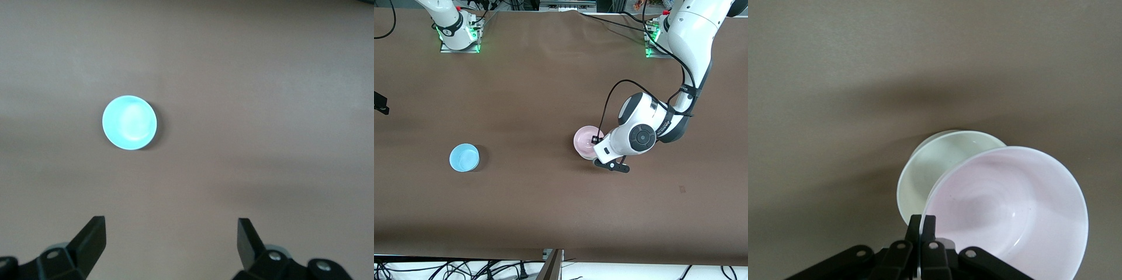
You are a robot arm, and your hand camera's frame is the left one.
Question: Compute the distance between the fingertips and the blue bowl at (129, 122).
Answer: The gap is 40.9 cm.

